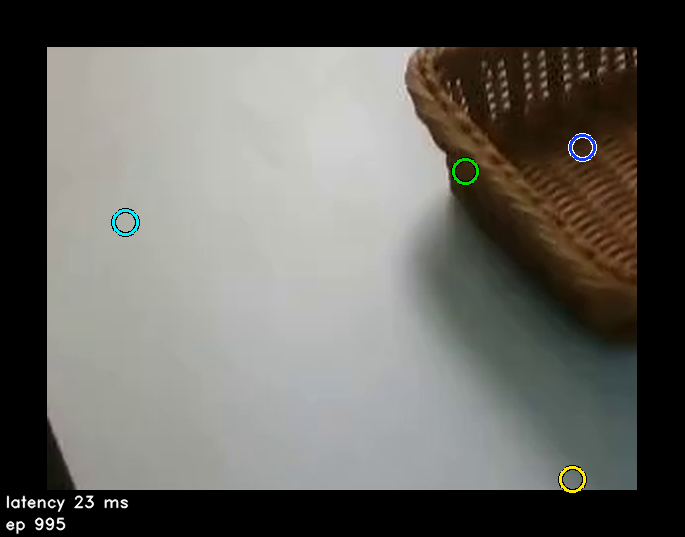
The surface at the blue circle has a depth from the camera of 63.1 cm.
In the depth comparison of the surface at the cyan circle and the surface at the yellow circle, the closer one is the surface at the yellow circle.
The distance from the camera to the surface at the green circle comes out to 55.9 cm.
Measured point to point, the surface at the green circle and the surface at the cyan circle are 16.9 cm apart.
